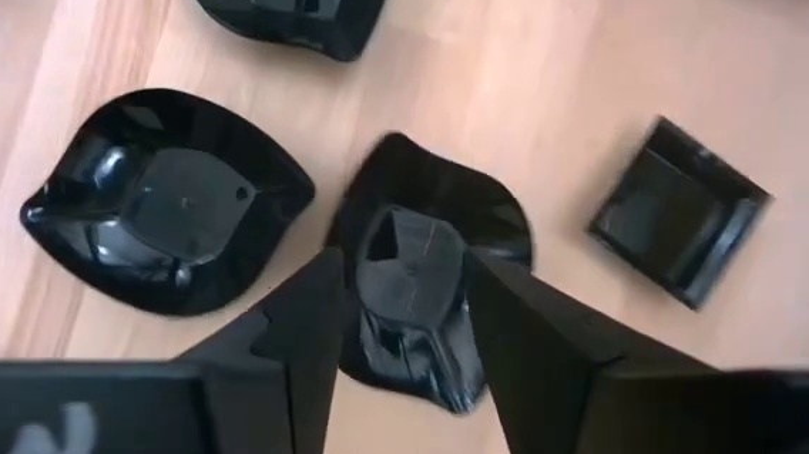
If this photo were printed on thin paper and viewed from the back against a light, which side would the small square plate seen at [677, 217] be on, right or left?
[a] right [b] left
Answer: b
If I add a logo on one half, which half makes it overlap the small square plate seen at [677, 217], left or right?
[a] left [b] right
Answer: b
